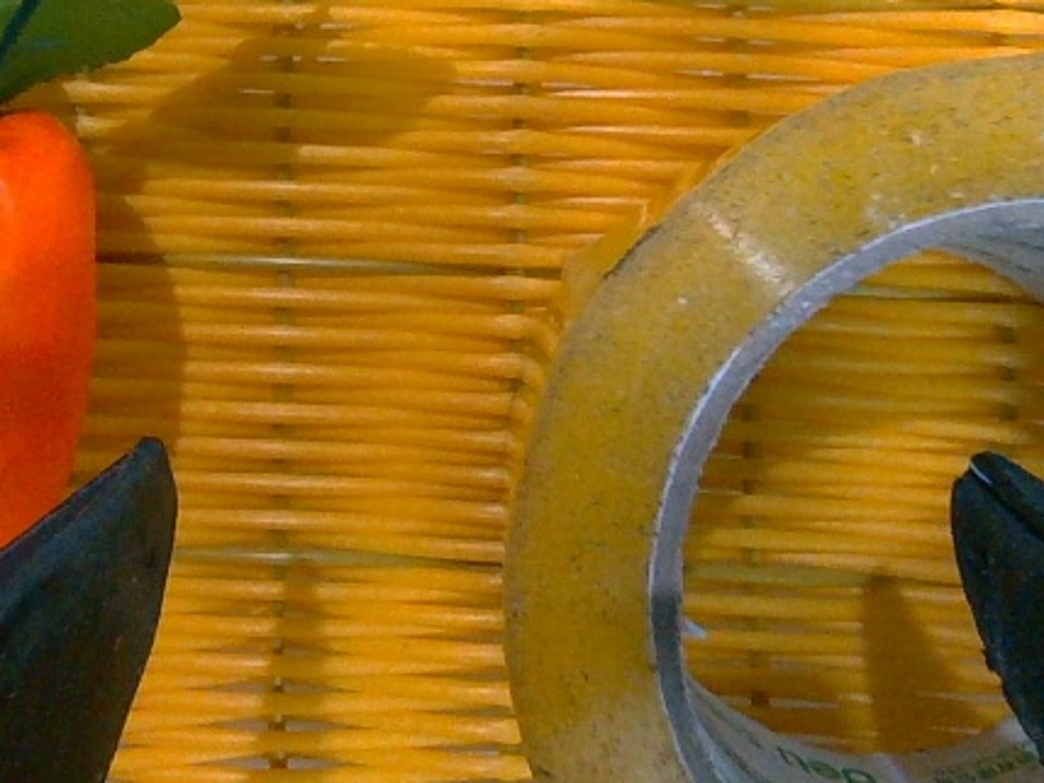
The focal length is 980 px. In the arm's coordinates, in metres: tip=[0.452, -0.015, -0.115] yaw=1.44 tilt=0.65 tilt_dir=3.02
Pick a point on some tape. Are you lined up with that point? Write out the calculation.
Tape: pixel (628, 411)
Going straight down, the gripper lands at: (551, 481)
Gap right in the picture ≈ 0.007 m
Gap up in the picture ≈ 0.008 m
Picture right, in the arm's axes = (cos(yaw), sin(yaw)) = (cos(1.44), sin(1.44)) = (0.130, 0.991)
Picture up, in the arm's axes = (-sin(yaw), cos(yaw)) = (-0.991, 0.130)
Move = gap right × picture right + gap up × picture up = 0.007 × (0.130, 0.991) + 0.008 × (-0.991, 0.130) = (-0.007, 0.008) m
Target = tip + move = (0.452, -0.015) + (-0.007, 0.008) = (0.445, -0.007) m
Distance to move = √((-0.007)² + 0.008²) = 0.011 m
Lined up (within 0.02 m)? 0.011 < 0.02, so yes
